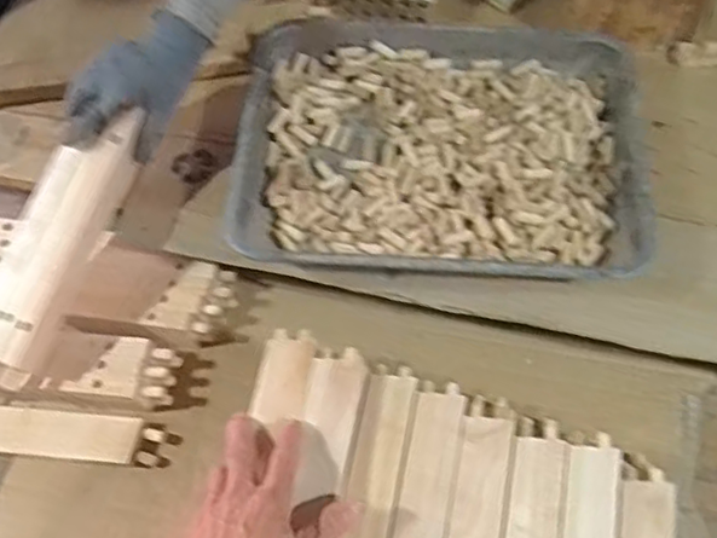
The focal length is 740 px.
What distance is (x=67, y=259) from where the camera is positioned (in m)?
0.689

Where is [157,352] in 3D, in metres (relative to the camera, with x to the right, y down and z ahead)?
(-0.196, 0.082, 0.727)

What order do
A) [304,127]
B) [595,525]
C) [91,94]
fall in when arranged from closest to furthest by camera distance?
1. [595,525]
2. [91,94]
3. [304,127]

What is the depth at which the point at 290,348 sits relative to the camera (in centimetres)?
65.8

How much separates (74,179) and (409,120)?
1.086ft

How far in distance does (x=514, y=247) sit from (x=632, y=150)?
15.2 centimetres

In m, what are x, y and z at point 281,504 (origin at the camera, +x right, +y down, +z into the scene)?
(-0.057, 0.175, 0.548)

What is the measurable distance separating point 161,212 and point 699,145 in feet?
1.807

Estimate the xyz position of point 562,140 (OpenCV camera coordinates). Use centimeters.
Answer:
(19.9, -12.5, 72.4)

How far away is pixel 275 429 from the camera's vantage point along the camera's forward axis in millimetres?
626

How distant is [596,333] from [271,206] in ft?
1.104

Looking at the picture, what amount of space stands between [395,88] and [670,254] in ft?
1.057

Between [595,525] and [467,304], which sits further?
[467,304]

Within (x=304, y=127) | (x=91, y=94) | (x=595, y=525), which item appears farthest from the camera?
(x=304, y=127)

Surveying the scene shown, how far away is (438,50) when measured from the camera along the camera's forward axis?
798 millimetres

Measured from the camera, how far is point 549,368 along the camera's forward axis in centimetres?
73.9

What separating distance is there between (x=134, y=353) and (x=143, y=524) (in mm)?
159

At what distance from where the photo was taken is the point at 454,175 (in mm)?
738

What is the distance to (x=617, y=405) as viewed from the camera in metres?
0.712

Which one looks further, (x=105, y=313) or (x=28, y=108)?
(x=28, y=108)

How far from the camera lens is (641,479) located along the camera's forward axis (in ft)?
2.001

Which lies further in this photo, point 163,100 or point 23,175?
point 23,175

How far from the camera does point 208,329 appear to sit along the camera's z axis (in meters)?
0.743
